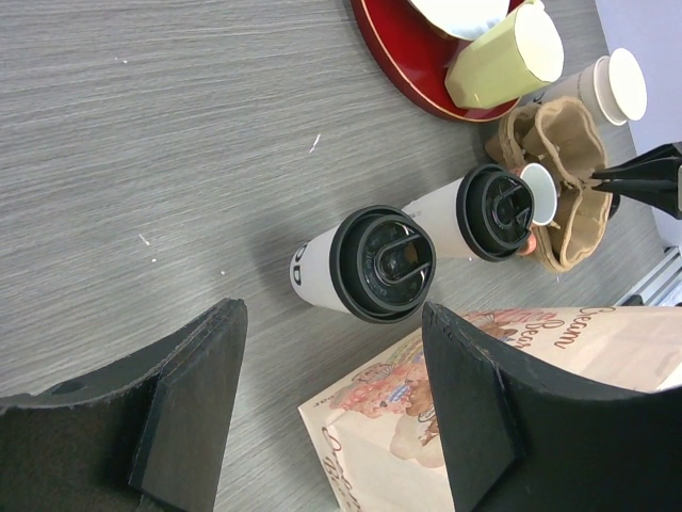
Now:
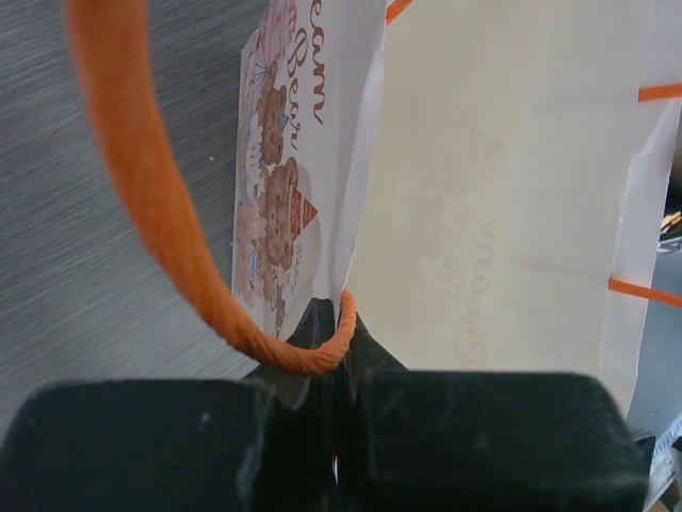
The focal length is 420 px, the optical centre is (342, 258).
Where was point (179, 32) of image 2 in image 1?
[213, 162]
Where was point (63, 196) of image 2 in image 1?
[72, 295]
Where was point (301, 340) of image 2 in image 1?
on the gripper
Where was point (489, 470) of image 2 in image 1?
on the gripper
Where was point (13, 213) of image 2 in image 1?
[16, 307]
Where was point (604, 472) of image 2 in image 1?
on the gripper
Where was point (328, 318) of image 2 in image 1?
on the gripper
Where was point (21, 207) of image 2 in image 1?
[27, 301]
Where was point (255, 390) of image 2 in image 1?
on the gripper
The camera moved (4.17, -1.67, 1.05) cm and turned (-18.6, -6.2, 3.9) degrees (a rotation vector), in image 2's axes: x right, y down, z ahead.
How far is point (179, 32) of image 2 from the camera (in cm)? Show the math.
Same point in image 1: (213, 162)
Lens distortion: small
Without the rotation = (213, 162) rotated by (18.6, 6.2, -3.9) degrees = (236, 16)
Shift in x = 236 - 179 = 57 px
Pixels from centre = 236 - 342 = -106 px
Depth = (focal length * move right - pixels from centre * move ahead) / shift = (420 * 4.17 - (-106) * 1.05) / 57 = (1751.4 - (-111.3)) / 57 = 1862.7 / 57 = 32.7 cm
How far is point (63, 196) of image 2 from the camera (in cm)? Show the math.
Same point in image 1: (72, 295)
Lens distortion: small
Without the rotation = (72, 295) rotated by (18.6, 6.2, -3.9) degrees = (127, 175)
Shift in x = 127 - 63 = 64 px
Pixels from centre = 127 - 342 = -215 px
Depth = (focal length * move right - pixels from centre * move ahead) / shift = (420 * 4.17 - (-215) * 1.05) / 64 = (1751.4 - (-225.75)) / 64 = 1977.15 / 64 = 30.9 cm
